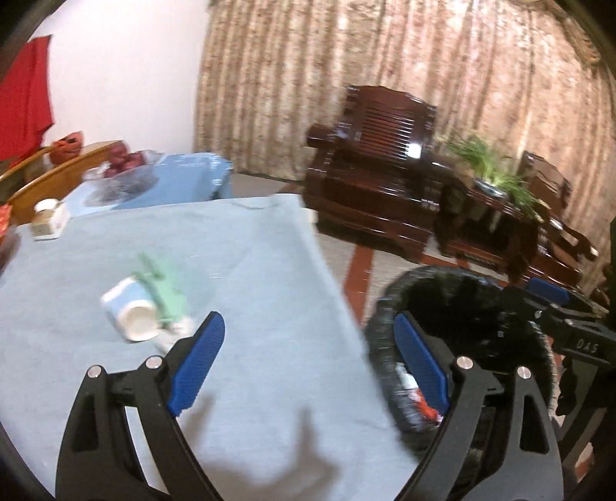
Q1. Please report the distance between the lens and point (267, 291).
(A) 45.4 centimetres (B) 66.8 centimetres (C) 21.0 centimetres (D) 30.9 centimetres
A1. (D) 30.9 centimetres

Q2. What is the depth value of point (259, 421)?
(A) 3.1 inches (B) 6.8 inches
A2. (B) 6.8 inches

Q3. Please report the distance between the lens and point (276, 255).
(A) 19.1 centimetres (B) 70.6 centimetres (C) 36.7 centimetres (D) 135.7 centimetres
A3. (C) 36.7 centimetres

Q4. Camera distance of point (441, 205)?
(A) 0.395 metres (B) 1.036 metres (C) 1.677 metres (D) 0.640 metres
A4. (C) 1.677 metres

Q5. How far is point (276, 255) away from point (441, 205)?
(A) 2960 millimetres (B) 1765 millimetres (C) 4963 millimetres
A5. (B) 1765 millimetres

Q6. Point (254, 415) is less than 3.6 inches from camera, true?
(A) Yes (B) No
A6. (B) No

